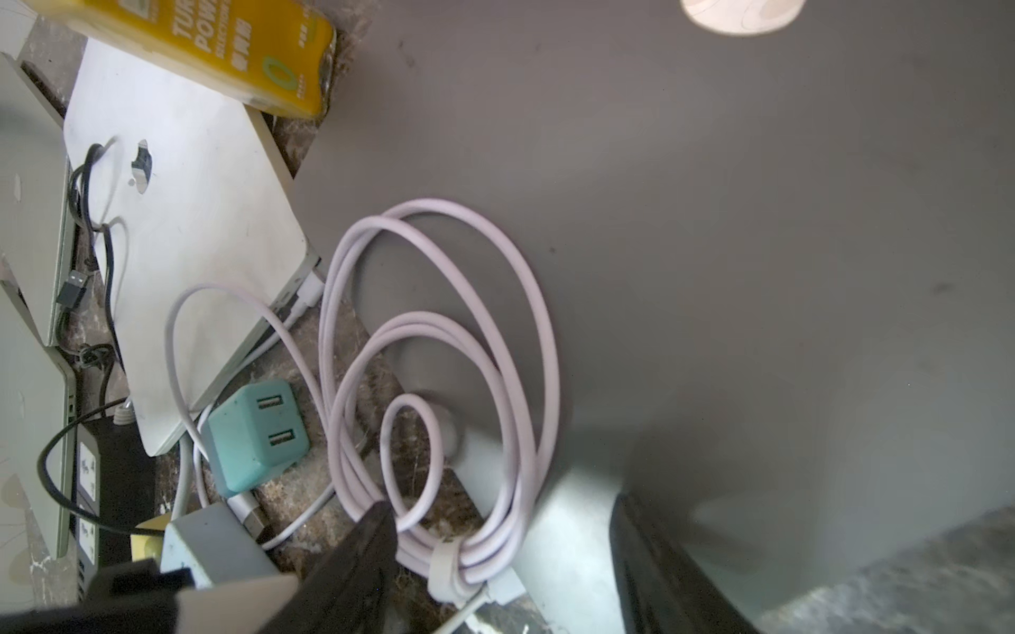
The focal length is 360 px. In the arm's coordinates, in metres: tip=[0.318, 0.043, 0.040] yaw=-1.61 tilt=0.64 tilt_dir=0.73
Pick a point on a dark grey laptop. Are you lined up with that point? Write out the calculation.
Dark grey laptop: at (714, 218)
Where the gripper would land if it went straight down: (517, 507)
Error right in the picture ≈ 0.047 m
Error up in the picture ≈ 0.073 m
Picture right, in the arm's axes = (cos(yaw), sin(yaw)) = (cos(-1.61), sin(-1.61)) = (-0.039, -0.999)
Picture up, in the arm's axes = (-sin(yaw), cos(yaw)) = (0.999, -0.039)
Move = error right × picture right + error up × picture up = 0.047 × (-0.039, -0.999) + 0.073 × (0.999, -0.039) = (0.071, -0.050) m
Goal = tip + move = (0.318, 0.043) + (0.071, -0.050) = (0.389, -0.007) m
Length of the move = √(0.071² + (-0.050)²) = 0.087 m
Lined up (within 0.02 m)? 0.087 ≥ 0.02, so no
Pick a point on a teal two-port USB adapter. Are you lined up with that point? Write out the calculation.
Teal two-port USB adapter: at (259, 439)
Where the gripper would land if it went straight down: (517, 507)
Error right in the picture ≈ -0.139 m
Error up in the picture ≈ -0.006 m, ignoring height (the point only appears above the landing spot because of the viewpoint)
Picture right, in the arm's axes = (cos(yaw), sin(yaw)) = (cos(-1.61), sin(-1.61)) = (-0.039, -0.999)
Picture up, in the arm's axes = (-sin(yaw), cos(yaw)) = (0.999, -0.039)
Move = error right × picture right + error up × picture up = -0.139 × (-0.039, -0.999) + (-0.006) × (0.999, -0.039) = (-0.001, 0.139) m
Goal = tip + move = (0.318, 0.043) + (-0.001, 0.139) = (0.317, 0.182) m
Length of the move = √((-0.001)² + 0.139²) = 0.139 m
Lined up (within 0.02 m)? 0.139 ≥ 0.02, so no
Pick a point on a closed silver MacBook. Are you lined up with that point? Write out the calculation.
Closed silver MacBook: at (191, 246)
Where the gripper would land if it went straight down: (517, 507)
Error right in the picture ≈ -0.220 m
Error up in the picture ≈ 0.085 m
Picture right, in the arm's axes = (cos(yaw), sin(yaw)) = (cos(-1.61), sin(-1.61)) = (-0.039, -0.999)
Picture up, in the arm's axes = (-sin(yaw), cos(yaw)) = (0.999, -0.039)
Move = error right × picture right + error up × picture up = -0.220 × (-0.039, -0.999) + 0.085 × (0.999, -0.039) = (0.093, 0.216) m
Goal = tip + move = (0.318, 0.043) + (0.093, 0.216) = (0.411, 0.259) m
Length of the move = √(0.093² + 0.216²) = 0.235 m
Lined up (within 0.02 m)? 0.235 ≥ 0.02, so no
